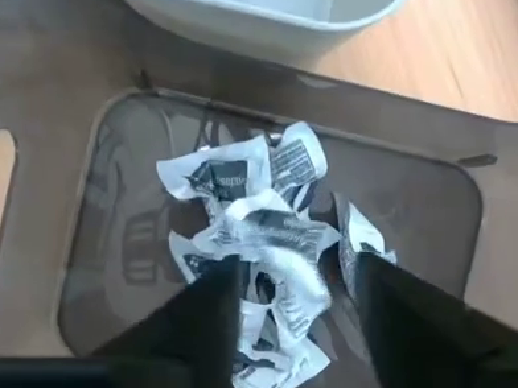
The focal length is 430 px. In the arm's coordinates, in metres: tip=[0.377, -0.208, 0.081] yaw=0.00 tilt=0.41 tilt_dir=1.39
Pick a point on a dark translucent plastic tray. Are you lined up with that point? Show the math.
Dark translucent plastic tray: pixel (4, 115)
Going straight down, the gripper lands at: (272, 251)
Error right in the picture ≈ -0.078 m
Error up in the picture ≈ 0.041 m
Picture right, in the arm's axes = (cos(yaw), sin(yaw)) = (cos(0.00), sin(0.00)) = (1.000, 0.000)
Picture up, in the arm's axes = (-sin(yaw), cos(yaw)) = (0.000, 1.000)
Move = error right * picture right + error up * picture up = -0.078 * (1.000, 0.000) + 0.041 * (0.000, 1.000) = (-0.078, 0.041) m
Goal = tip + move = (0.377, -0.208) + (-0.078, 0.041) = (0.299, -0.167) m
Length of the move = sqrt((-0.078)^2 + 0.041^2) = 0.088 m
Lined up (within 0.02 m)? 0.088 >= 0.02, so no
